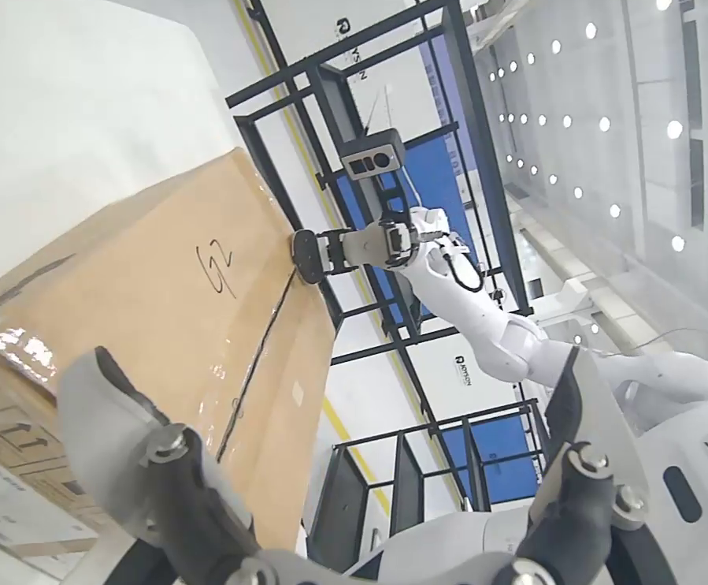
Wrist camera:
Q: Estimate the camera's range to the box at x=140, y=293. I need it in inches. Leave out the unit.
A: 8.5
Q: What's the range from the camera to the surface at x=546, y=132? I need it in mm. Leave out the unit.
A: 6037
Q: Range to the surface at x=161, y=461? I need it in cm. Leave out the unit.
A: 7.3
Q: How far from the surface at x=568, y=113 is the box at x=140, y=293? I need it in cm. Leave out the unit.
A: 692.4
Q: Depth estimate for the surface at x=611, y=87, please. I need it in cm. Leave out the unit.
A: 474.2
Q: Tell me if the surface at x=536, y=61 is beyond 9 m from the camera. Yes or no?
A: no
